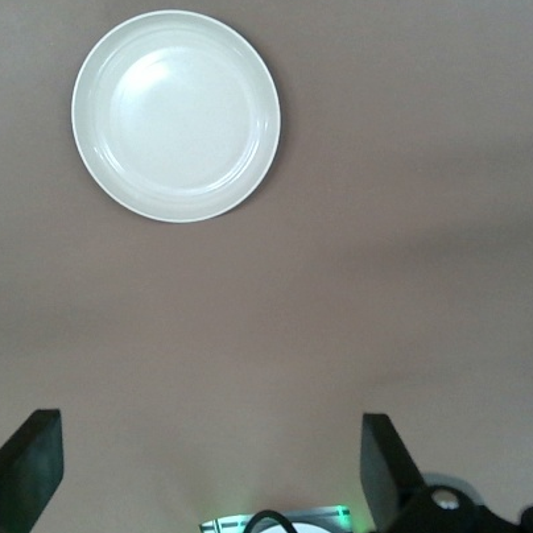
width of the beige plate near (177, 116) in scene:
0.199 meters
